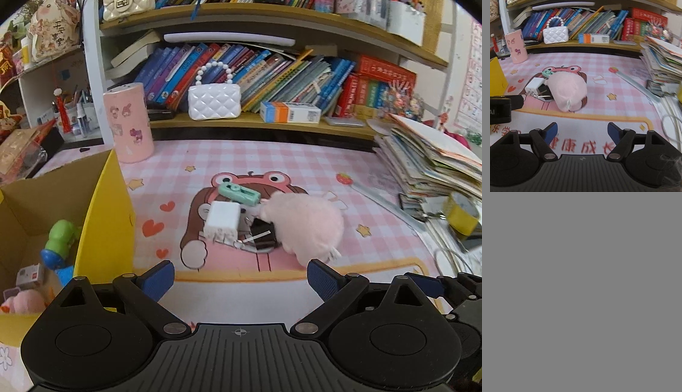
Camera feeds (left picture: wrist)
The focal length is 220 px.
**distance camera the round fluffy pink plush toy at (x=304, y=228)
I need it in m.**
0.240 metres

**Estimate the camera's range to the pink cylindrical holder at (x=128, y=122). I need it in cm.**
38.4 centimetres

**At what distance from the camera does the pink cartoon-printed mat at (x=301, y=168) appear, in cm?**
44.1 centimetres

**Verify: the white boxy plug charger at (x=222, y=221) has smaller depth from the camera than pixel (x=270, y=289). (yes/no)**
No

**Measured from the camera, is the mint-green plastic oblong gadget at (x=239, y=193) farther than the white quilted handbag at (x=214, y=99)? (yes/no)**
No

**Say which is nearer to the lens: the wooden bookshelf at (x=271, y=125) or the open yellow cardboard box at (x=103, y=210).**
The open yellow cardboard box

